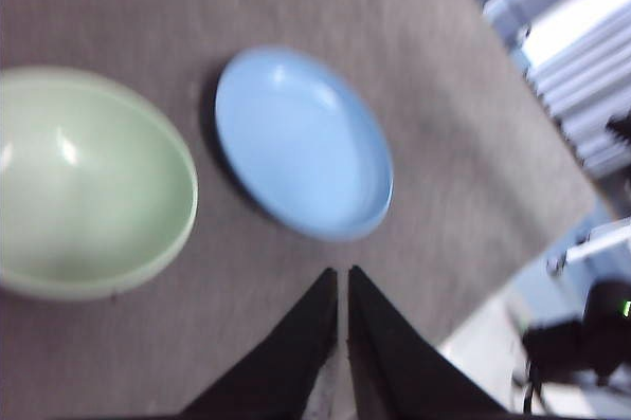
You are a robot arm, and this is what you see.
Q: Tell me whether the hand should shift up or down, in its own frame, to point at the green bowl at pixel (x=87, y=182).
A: To aim directly at the green bowl at pixel (x=87, y=182), the end effector must shift, in its own frame, down.
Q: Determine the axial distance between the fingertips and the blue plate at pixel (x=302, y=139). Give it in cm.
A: The approach depth from the fingertips to the blue plate is about 35 centimetres.
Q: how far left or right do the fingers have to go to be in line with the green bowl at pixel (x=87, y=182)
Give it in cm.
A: Compared with the fingertips, the green bowl sits off to the side by 17 centimetres to the left.
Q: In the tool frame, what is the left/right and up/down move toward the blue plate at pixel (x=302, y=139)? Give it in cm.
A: The alignment correction needed for the blue plate at pixel (x=302, y=139) in the gripper frame is 4 centimetres to the left and 7 centimetres down.
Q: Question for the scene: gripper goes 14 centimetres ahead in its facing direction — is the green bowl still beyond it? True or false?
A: true
